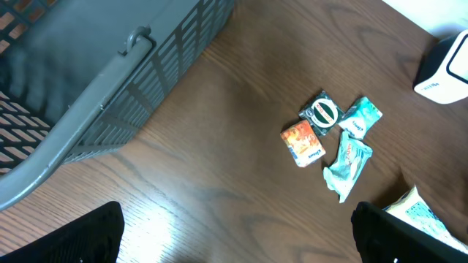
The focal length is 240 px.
- Before grasping the basket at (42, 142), what lateral and vertical alignment move is needed, in inches? Reply in plain English.
- The sideways and vertical offset from the gripper's axis to the basket is 4.6in to the left and 0.1in up.
- How far ahead of your fingertips is the basket, counting only the way the gripper faces, in inches? Reply in plain English.
- Only counting the approach direction, the basket is forward of the fingertip plane by 2.1in.
- Advance the TCP 30in along its approach direction: would it remain short of the package at (341, 174)?
- no
